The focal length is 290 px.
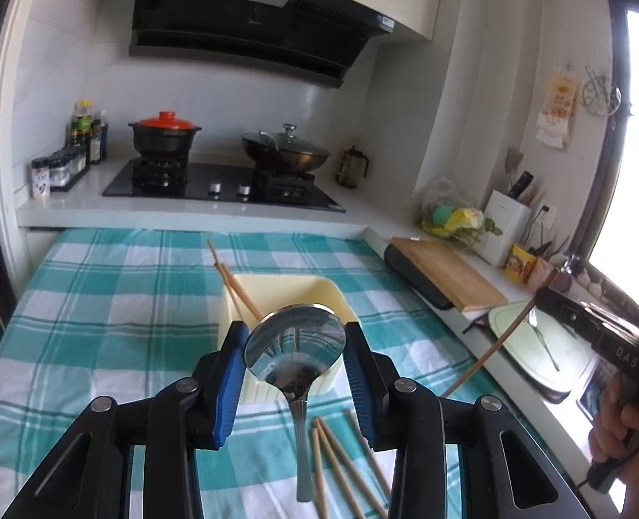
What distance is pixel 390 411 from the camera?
0.07m

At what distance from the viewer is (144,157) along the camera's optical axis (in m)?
0.73

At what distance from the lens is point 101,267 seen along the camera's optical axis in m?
0.45

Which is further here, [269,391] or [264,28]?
[264,28]

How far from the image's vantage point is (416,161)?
0.97m

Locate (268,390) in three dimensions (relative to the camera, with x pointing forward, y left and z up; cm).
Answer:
(32.3, 5.8, -15.6)

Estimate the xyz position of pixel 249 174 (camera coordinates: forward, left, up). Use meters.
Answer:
(1.009, 0.248, 0.306)

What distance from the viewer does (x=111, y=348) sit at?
1.035 feet

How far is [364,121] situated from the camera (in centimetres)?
122.6

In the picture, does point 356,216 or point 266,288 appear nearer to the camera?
point 266,288

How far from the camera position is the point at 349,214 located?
2.956 feet

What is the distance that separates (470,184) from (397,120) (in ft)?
1.21

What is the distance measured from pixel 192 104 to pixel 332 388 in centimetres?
110.0

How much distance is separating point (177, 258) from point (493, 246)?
94.6 centimetres

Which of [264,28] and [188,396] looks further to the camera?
[264,28]

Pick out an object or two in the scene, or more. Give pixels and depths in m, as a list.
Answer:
- checked tablecloth (106, 320): 0.351 m
- loose chopsticks (350, 464): 0.281 m
- steel spoon (296, 349): 0.109 m

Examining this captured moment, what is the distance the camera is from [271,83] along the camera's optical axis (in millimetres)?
1027

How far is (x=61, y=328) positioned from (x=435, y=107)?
1.12 metres
